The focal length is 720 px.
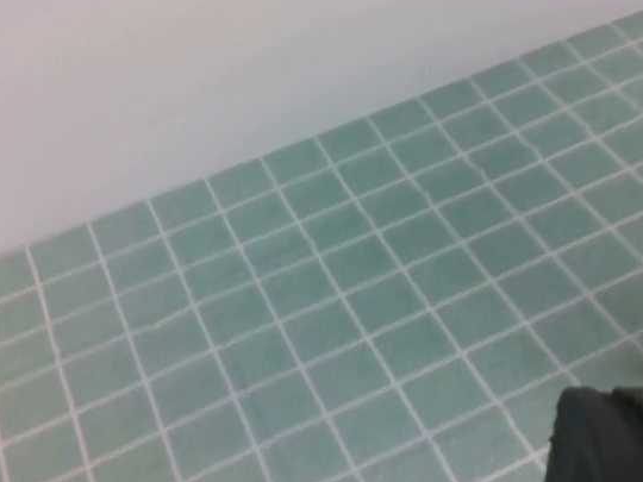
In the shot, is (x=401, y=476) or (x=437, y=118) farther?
(x=437, y=118)

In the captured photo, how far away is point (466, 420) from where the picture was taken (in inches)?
15.54

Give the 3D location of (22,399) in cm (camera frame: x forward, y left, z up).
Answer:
(47.4, 19.3, -10.3)

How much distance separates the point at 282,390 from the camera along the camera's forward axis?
435mm

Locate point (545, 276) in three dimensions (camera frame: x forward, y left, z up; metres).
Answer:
(0.447, -0.139, -0.022)

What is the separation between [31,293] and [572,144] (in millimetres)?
403

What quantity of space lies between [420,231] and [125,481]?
9.62 inches

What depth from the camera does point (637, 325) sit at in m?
0.41

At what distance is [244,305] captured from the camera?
48.6 cm

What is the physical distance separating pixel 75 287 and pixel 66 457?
13.1 cm

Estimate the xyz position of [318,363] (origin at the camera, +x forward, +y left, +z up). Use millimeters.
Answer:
(442, 2, -75)

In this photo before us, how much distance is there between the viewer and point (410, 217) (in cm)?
50.7

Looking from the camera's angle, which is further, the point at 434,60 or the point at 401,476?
the point at 434,60

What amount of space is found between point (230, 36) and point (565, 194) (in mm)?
249

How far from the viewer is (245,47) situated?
0.50m

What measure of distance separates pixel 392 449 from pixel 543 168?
0.774 feet

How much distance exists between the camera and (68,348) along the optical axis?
0.49 meters

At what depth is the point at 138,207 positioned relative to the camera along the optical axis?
0.57 meters

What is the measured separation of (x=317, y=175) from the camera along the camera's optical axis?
0.56 m

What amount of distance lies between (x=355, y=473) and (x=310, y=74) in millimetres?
291
